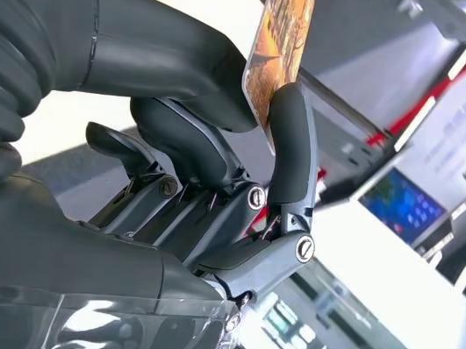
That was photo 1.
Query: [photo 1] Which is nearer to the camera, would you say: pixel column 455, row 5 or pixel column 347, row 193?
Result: Pixel column 347, row 193
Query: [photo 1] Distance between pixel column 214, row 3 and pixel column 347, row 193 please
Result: 0.94 m
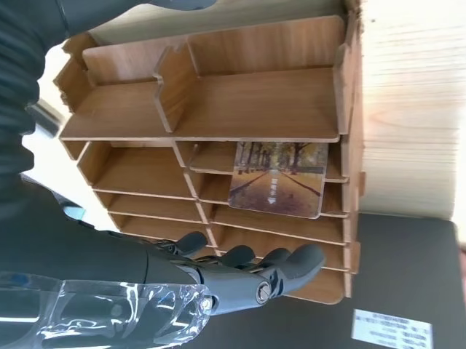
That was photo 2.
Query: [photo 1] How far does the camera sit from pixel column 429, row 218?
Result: 6.32 m
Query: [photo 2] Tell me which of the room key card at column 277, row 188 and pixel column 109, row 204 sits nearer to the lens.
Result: The room key card at column 277, row 188
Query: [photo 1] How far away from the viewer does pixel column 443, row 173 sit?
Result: 6.31 m
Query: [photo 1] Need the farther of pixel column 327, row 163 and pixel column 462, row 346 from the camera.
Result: Pixel column 462, row 346
